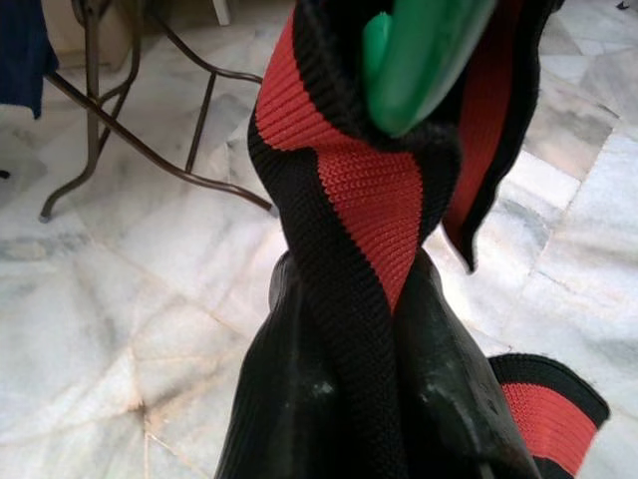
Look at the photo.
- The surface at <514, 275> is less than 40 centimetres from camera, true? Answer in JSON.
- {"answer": false}
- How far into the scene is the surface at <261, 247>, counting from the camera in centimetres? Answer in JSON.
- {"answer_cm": 91.1}
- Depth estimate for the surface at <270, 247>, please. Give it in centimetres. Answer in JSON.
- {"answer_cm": 90.9}
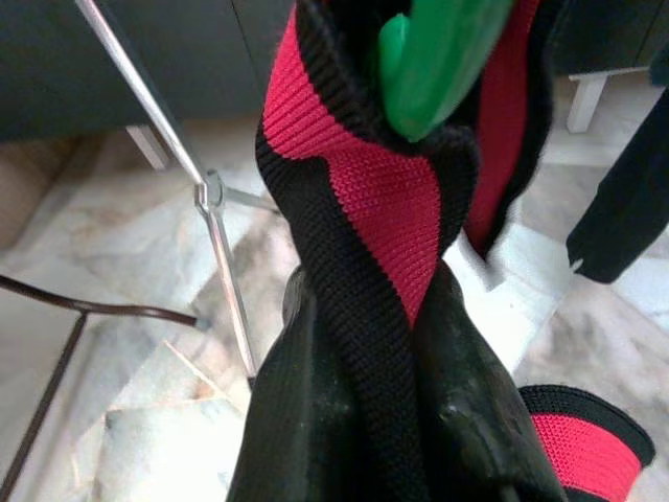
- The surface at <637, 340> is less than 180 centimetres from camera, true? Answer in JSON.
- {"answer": true}
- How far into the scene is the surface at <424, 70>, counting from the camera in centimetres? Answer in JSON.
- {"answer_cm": 5.6}
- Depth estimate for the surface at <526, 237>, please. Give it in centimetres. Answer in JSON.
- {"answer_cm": 87.4}
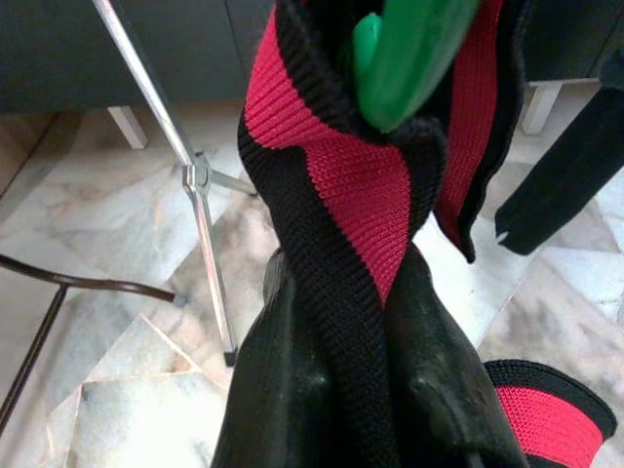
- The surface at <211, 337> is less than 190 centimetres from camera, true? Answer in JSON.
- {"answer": true}
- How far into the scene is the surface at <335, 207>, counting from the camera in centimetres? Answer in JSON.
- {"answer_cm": 5.8}
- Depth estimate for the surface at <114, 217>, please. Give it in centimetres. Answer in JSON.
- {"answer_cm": 101.9}
